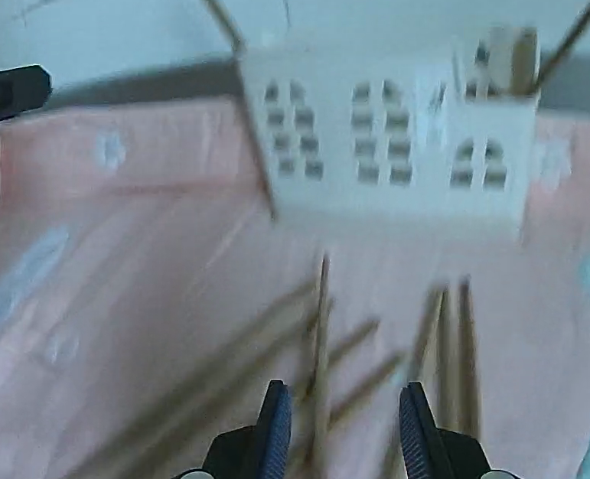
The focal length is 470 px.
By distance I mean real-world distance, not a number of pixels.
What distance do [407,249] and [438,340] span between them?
0.086 metres

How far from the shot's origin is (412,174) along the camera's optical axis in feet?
0.980

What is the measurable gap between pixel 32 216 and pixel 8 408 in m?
0.288

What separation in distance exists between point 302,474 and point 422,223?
188mm

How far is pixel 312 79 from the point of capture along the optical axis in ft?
0.924

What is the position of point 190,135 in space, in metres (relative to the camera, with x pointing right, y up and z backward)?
(-0.097, 0.096, -0.420)

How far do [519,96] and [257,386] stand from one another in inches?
8.96

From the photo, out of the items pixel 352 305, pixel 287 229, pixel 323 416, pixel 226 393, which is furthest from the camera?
pixel 287 229

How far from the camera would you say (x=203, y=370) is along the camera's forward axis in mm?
268

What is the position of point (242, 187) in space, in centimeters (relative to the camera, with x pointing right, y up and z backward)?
(-4.7, 4.7, -42.4)

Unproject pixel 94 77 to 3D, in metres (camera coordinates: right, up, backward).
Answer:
(-0.226, 0.183, -0.473)

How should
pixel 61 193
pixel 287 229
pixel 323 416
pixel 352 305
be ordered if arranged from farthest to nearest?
pixel 61 193
pixel 287 229
pixel 352 305
pixel 323 416

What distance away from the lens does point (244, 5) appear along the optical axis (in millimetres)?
373

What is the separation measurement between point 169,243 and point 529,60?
0.995ft

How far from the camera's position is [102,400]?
262 mm

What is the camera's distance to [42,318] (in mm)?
337

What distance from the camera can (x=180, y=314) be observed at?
311 millimetres

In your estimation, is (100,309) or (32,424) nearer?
(32,424)

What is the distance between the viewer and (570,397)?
0.204 meters

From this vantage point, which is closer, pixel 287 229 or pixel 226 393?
pixel 226 393

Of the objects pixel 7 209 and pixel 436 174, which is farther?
pixel 7 209

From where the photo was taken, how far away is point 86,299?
344mm

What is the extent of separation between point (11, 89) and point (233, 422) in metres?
0.195
